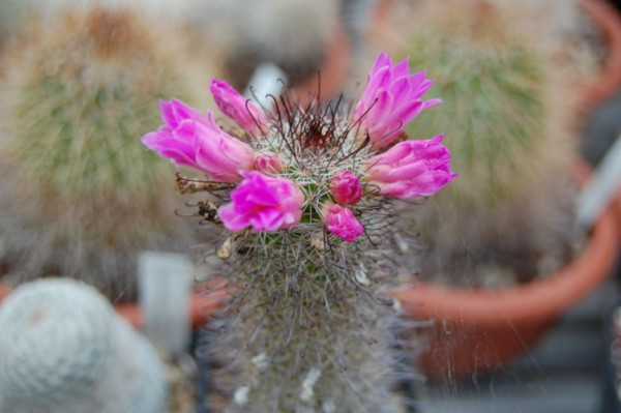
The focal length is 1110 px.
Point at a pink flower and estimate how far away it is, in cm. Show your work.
Pixel: (199, 143)
Endpoints: (161, 125), (250, 169)
Apparent size = sqrt((250 - 161)^2 + (169 - 125)^2) = 99 px
True size ≈ 2.5 cm
Depth = focal length * true size / apparent size = 1110 * 2.5 / 99 = 28.0 cm
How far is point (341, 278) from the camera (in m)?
0.305
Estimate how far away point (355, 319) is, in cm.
32.3
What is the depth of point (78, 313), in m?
0.403
